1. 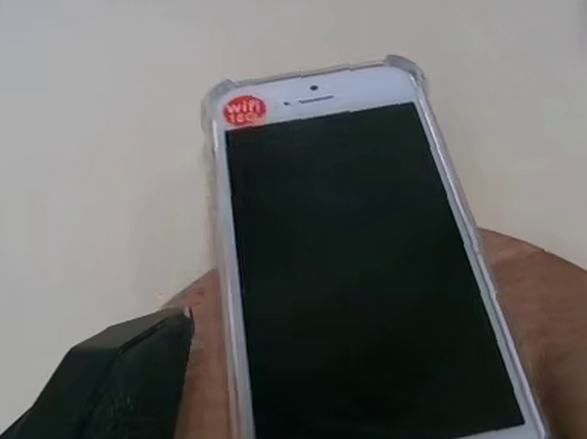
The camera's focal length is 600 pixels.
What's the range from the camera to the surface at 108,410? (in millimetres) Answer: 70 mm
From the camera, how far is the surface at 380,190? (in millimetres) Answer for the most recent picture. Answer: 144 mm
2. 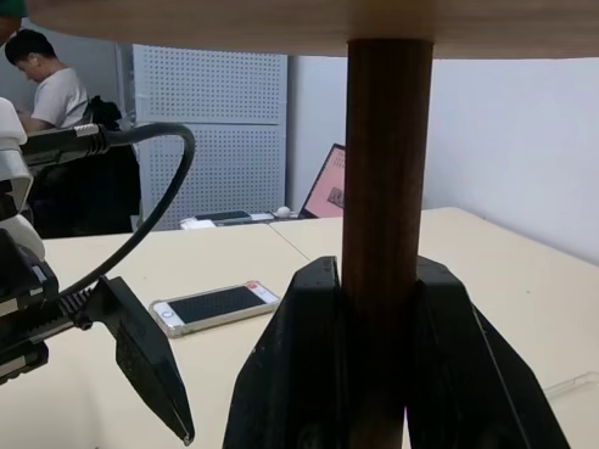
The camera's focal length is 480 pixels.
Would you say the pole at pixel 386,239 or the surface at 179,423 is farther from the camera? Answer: the surface at 179,423
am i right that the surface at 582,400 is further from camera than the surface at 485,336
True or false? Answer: true
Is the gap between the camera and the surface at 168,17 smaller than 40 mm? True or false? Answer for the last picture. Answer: false
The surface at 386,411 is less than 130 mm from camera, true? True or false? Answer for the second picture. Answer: true
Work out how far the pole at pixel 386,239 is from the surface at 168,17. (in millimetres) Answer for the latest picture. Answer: 43 mm
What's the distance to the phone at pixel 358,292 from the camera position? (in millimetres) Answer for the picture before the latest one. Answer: 127 mm
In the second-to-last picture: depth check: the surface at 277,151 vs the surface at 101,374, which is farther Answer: the surface at 277,151
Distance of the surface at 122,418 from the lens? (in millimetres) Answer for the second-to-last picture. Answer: 73 mm
